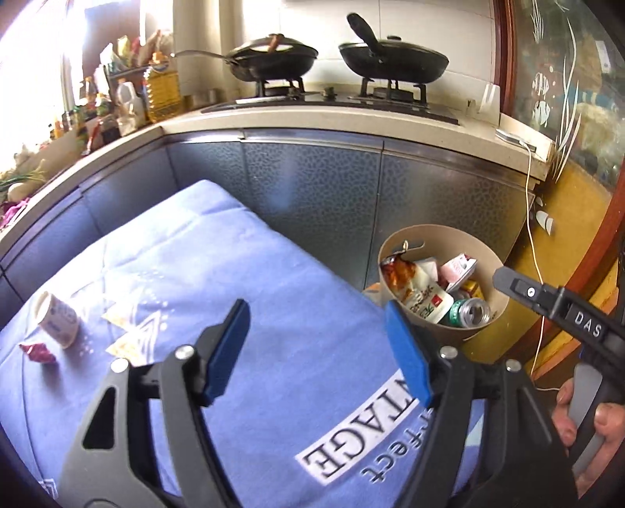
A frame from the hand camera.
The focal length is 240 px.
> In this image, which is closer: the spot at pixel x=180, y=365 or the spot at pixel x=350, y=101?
The spot at pixel x=180, y=365
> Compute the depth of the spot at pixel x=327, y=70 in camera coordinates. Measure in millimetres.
821 millimetres
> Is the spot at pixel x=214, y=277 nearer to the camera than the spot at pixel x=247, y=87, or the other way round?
The spot at pixel x=214, y=277
